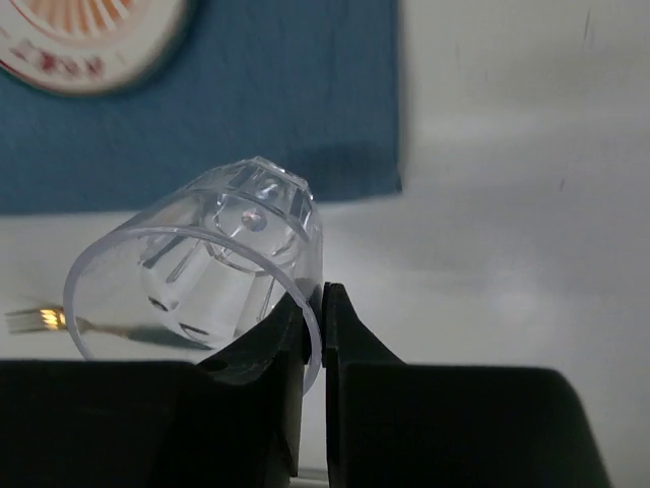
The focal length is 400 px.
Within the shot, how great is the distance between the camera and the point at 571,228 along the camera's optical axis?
0.837ft

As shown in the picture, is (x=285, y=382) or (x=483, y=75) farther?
(x=483, y=75)

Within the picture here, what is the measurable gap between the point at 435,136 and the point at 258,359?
0.696ft

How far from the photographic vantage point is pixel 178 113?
0.276 meters

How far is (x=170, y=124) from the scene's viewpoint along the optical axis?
27.9 cm

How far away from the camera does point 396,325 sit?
299 mm

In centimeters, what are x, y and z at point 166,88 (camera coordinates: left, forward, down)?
(11.6, 27.2, -10.4)

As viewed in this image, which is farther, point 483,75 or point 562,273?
point 562,273

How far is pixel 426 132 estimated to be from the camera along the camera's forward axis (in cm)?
25.4

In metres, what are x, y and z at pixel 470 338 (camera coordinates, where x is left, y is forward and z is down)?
(-0.100, 0.291, 0.071)

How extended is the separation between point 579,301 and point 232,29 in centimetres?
29.1

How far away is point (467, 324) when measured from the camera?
0.945ft

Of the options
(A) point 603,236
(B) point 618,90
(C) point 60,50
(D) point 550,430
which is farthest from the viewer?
(C) point 60,50

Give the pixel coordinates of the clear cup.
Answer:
(202, 265)

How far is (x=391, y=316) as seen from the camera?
29.8 centimetres

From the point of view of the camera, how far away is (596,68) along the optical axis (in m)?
0.227

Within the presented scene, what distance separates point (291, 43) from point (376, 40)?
5.3 cm

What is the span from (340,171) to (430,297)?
0.363 feet
